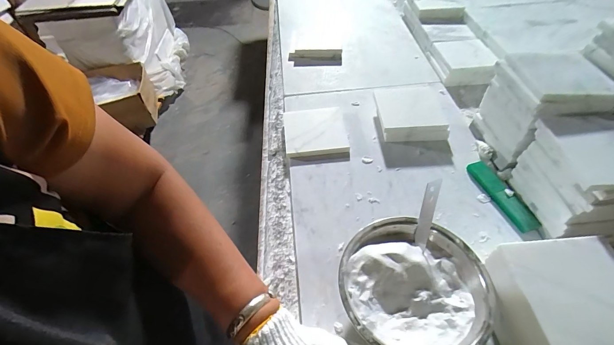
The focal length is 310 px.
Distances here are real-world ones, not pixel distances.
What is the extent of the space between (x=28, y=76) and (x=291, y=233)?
1.010 feet

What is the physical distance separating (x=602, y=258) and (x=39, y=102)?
456mm

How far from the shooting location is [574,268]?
0.273 metres

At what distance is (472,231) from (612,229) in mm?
152

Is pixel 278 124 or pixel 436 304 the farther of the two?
pixel 278 124

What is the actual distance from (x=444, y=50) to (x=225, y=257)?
578 mm

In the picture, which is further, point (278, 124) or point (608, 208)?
point (278, 124)

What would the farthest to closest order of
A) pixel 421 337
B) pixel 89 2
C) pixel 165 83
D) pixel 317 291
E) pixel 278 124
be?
pixel 165 83 > pixel 89 2 > pixel 278 124 > pixel 317 291 > pixel 421 337

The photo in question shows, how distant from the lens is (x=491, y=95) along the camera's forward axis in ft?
1.477

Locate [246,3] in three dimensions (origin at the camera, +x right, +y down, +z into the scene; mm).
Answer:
(-434, -1225, 2228)

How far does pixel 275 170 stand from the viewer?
494mm

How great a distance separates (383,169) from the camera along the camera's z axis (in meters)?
0.469

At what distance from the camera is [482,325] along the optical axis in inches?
11.46

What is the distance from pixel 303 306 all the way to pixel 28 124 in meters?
0.297

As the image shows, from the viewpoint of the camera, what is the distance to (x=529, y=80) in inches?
14.75

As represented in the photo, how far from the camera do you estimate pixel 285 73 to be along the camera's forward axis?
2.155ft

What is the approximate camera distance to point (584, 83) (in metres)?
0.365

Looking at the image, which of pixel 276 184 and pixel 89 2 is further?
pixel 89 2

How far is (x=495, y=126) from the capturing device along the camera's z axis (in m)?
0.447

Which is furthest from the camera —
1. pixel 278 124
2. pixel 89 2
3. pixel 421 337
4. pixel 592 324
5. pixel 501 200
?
pixel 89 2

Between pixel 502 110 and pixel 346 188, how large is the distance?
0.240m

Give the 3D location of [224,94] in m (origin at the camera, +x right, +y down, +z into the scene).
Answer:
(-0.485, -0.459, 1.818)

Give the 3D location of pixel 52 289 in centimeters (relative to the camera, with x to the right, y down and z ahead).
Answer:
(-14.8, 6.8, 17.9)
